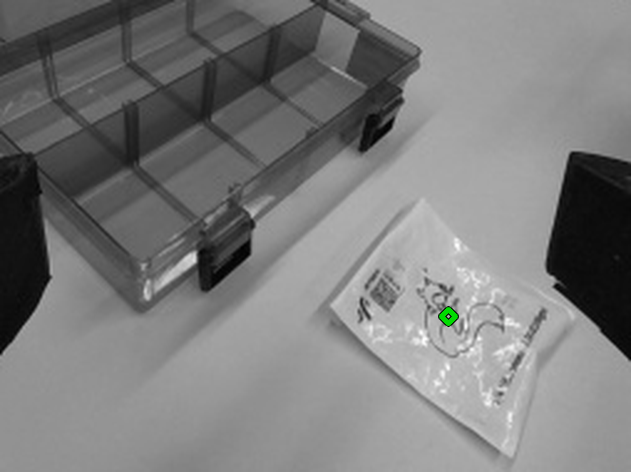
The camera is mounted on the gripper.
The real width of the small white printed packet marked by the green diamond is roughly 8.2 centimeters.
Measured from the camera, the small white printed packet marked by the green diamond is 23.0 centimeters away.
